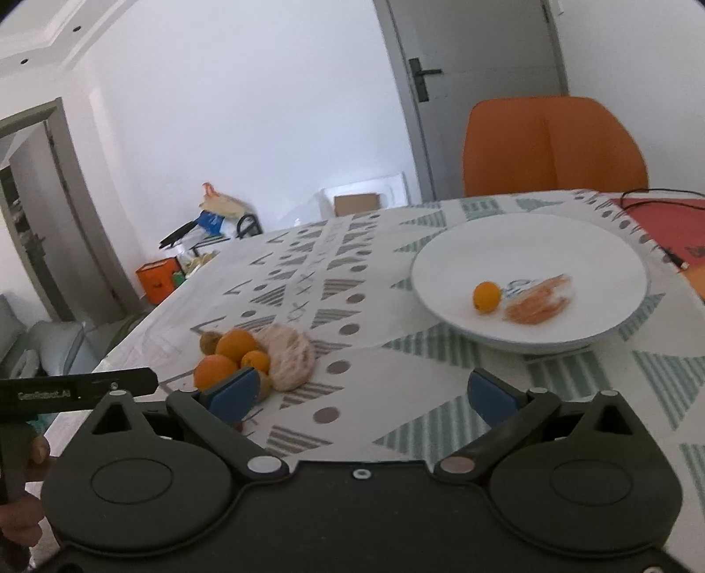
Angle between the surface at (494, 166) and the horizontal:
65°
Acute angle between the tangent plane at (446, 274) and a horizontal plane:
37°
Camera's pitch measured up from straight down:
60°
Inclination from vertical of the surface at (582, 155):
20°
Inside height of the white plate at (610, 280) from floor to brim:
3.2 centimeters
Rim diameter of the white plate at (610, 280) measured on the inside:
19.4 centimeters
